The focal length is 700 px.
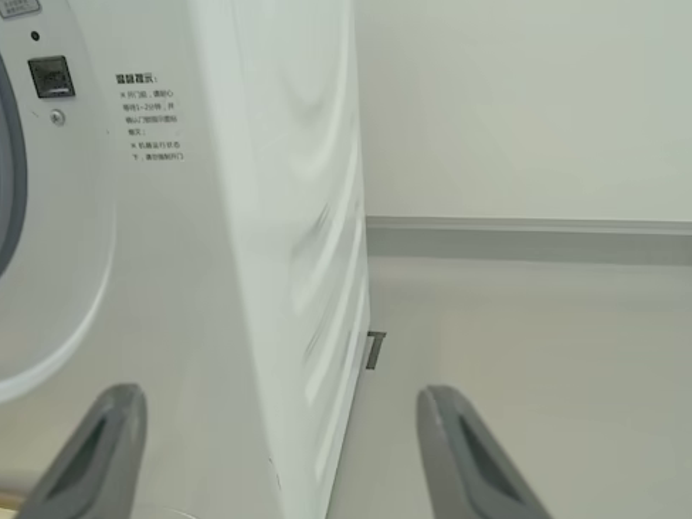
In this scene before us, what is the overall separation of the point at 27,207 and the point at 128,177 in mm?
88

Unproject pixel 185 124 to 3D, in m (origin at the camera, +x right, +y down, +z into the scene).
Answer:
(-0.082, -0.067, 0.363)

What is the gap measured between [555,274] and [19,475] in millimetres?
774

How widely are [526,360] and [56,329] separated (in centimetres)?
59.0

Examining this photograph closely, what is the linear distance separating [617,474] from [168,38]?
23.06 inches

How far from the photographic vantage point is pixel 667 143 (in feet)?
3.05

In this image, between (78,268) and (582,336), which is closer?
(78,268)

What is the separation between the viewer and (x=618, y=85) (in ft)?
2.97

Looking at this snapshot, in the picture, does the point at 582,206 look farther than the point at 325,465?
Yes

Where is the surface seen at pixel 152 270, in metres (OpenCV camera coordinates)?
(-0.113, 0.005, 0.404)

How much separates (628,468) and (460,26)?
1.739 feet

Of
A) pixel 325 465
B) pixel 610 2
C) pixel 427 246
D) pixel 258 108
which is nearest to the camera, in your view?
pixel 258 108

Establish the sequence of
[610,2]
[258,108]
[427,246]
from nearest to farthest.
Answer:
[258,108]
[610,2]
[427,246]

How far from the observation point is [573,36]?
2.904 feet

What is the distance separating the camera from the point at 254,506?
1.617 feet

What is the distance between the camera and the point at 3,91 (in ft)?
1.26

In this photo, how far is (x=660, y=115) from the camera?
3.003ft

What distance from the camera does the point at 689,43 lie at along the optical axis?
2.871 ft

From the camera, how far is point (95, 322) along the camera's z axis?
0.43 metres

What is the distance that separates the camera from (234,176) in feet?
1.26

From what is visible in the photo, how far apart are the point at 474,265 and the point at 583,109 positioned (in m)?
0.26

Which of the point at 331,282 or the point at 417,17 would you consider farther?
the point at 417,17

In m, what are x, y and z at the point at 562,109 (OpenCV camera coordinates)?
(0.253, -0.173, 0.927)
